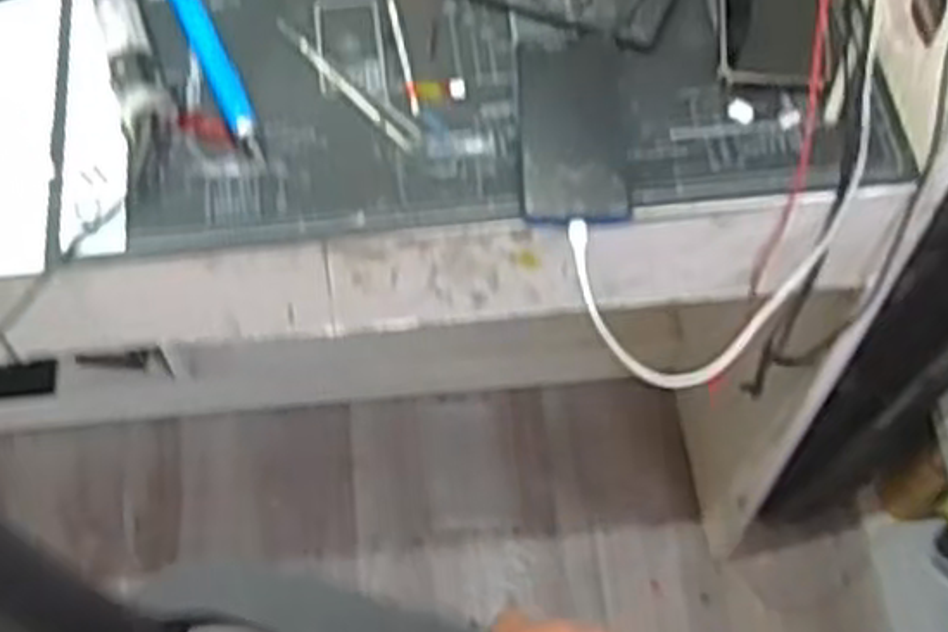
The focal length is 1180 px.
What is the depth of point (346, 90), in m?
0.855
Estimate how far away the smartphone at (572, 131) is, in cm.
83.3
